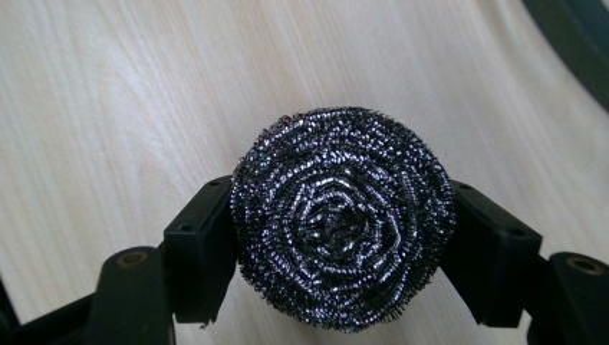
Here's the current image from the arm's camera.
Input: The spot at column 562, row 39 or the steel scourer at column 343, row 229, farther from camera?
Output: the spot at column 562, row 39
Input: Compute the depth of the spot at column 556, row 222 in camera coordinates.
Output: 5.0 in
Input: Estimate how far the steel scourer at column 343, row 229 lies from the spot at column 562, row 39 in the physical scene.
Output: 4.8 in
Input: Tell me the distance from the viewpoint to the spot at column 346, row 88.
Output: 4.9 in
Input: Any idea how far the spot at column 556, row 222 is from the spot at column 591, row 137?
Output: 1.5 in
Input: Range to the spot at column 160, row 86?
Output: 4.9 in
Input: the camera and the spot at column 290, row 279 less than 4 in apart? Yes or no?
Output: yes
Input: For this image, determine the depth of the spot at column 236, row 299.
Output: 4.9 in
